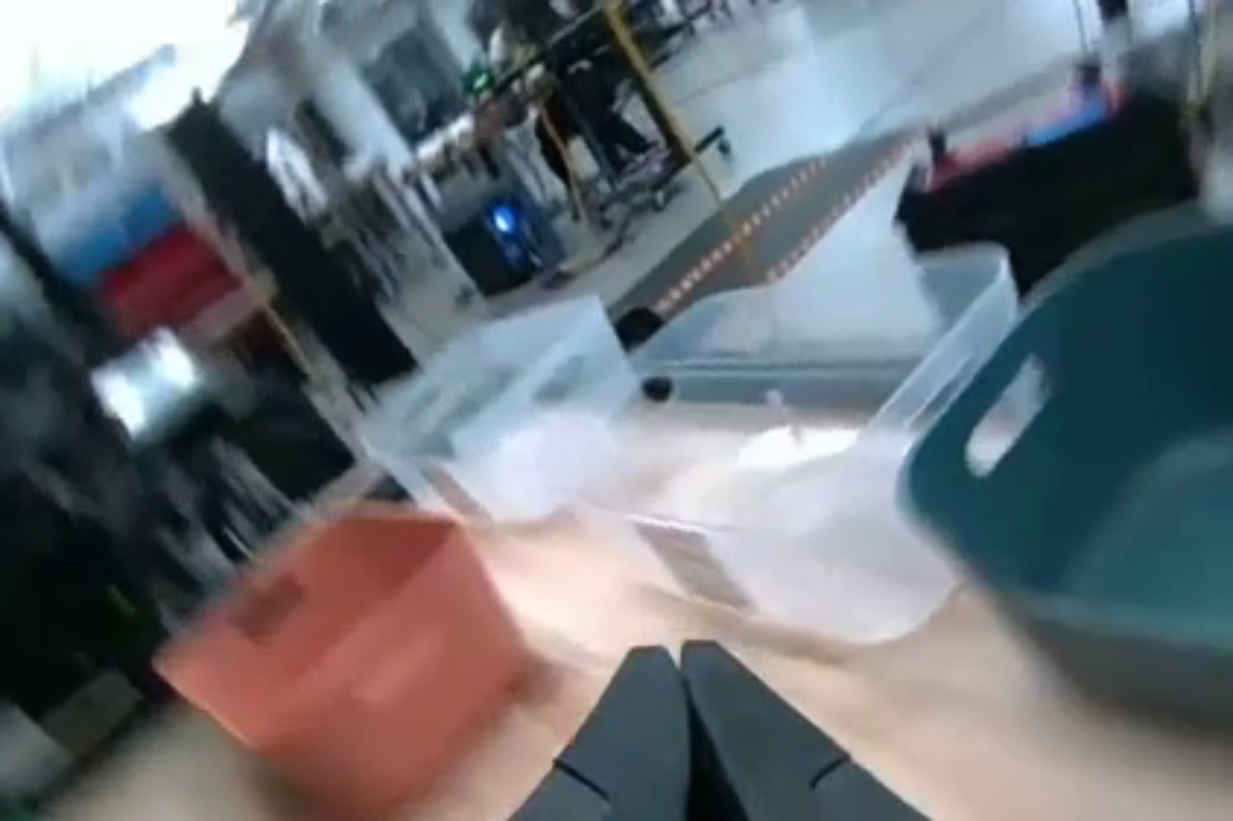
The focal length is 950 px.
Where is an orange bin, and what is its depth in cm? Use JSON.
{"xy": [354, 658], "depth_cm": 40.2}
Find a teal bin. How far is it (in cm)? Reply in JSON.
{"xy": [1216, 527], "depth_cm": 29.6}
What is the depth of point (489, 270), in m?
4.677
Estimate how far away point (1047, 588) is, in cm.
29.9
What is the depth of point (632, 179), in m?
4.369
